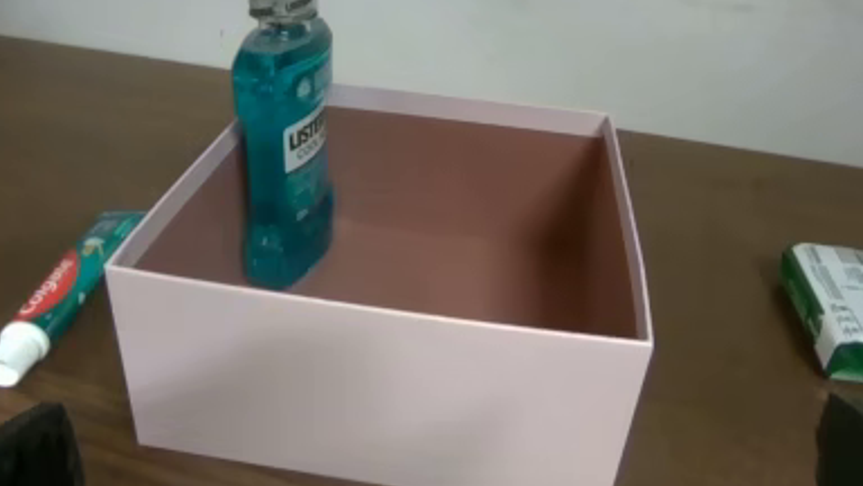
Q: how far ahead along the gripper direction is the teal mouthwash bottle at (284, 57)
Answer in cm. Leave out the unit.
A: 25.3
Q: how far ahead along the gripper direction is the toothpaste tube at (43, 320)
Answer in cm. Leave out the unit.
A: 20.6
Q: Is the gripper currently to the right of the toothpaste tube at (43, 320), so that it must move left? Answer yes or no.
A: yes
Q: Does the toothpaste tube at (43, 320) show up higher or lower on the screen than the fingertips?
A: higher
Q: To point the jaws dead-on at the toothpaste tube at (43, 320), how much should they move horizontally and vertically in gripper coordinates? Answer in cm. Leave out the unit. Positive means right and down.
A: -18.1, 13.1
